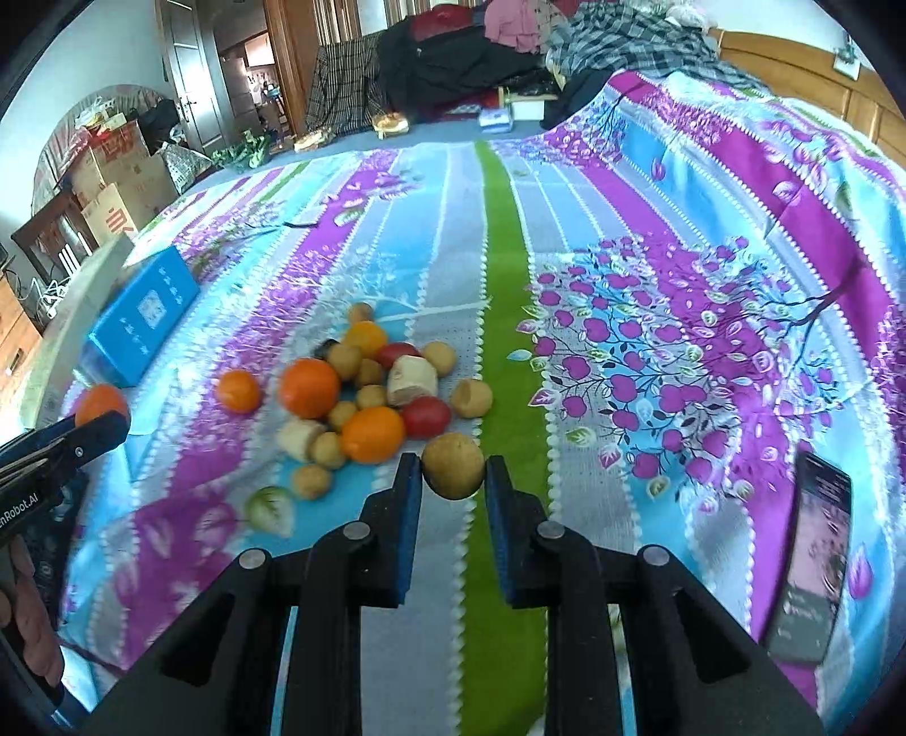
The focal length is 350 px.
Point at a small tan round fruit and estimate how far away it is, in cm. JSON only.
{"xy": [453, 465], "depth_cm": 10.9}
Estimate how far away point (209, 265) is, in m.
0.416
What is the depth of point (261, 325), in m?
0.306
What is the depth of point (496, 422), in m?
0.223
